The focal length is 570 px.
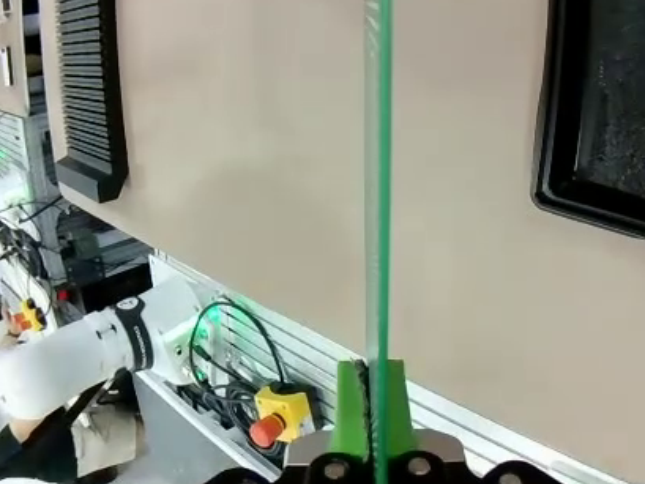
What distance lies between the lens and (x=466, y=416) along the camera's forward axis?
1.992 ft

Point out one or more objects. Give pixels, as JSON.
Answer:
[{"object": "PCB", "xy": [379, 152]}]

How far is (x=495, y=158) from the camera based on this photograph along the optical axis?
0.336 meters

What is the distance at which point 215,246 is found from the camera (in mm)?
612

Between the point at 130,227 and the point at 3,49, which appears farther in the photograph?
the point at 3,49

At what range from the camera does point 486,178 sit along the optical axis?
0.346 m

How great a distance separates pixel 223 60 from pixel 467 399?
0.369 metres

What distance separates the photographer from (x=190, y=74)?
0.559 metres

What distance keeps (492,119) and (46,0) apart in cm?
81.8

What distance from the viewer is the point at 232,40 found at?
0.491 metres

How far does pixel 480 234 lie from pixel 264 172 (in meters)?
0.224

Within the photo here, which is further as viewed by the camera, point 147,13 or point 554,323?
point 147,13

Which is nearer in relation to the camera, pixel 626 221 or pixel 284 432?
pixel 626 221

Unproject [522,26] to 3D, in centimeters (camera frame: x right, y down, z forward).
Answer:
(11.4, -12.5, 29.6)

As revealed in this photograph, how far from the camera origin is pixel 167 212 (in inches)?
26.56

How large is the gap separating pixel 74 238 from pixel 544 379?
196.1 centimetres

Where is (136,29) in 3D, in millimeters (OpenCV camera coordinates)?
(-223, -252, 618)

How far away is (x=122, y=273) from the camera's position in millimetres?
2522
